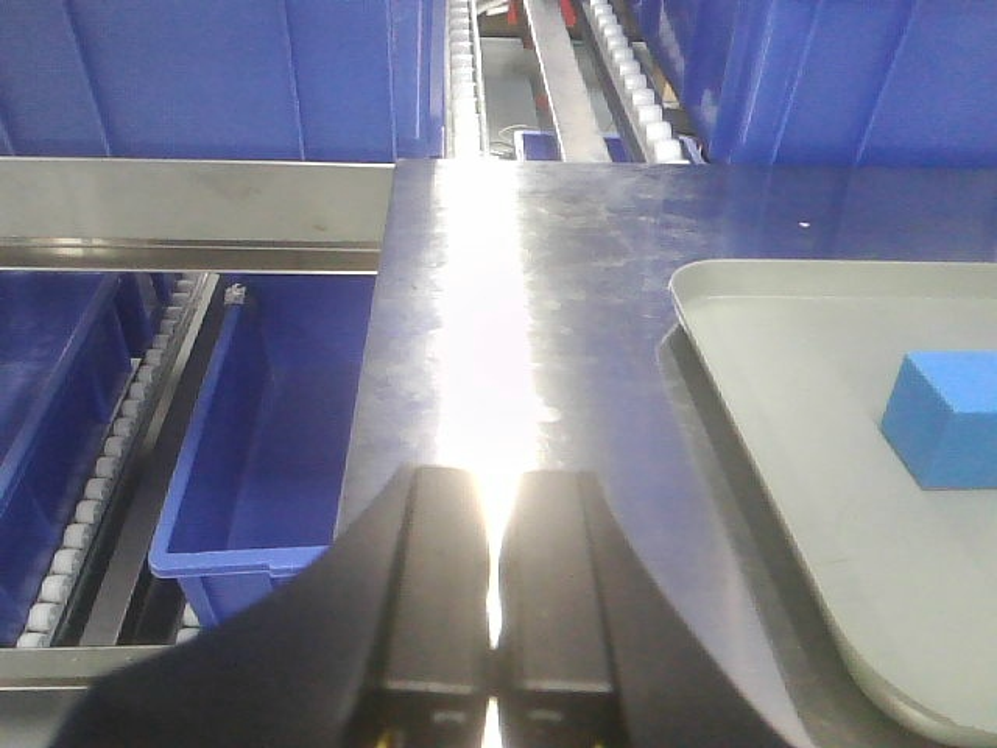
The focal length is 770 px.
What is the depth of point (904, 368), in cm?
27.8
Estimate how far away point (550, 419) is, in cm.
30.8
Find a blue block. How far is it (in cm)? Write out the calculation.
Position in the image: (940, 419)
Edges: (939, 351), (939, 488)
Size in the image = 488 - 351 = 137 px
Actual size: about 4.8 cm
Distance from the camera = focal length * actual size / size in the image = 770 * 4.8 / 137 = 27.0 cm
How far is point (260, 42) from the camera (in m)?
0.504
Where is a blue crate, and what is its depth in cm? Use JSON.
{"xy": [251, 505], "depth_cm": 96.2}
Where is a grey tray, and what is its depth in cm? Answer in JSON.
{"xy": [801, 343], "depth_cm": 35.1}
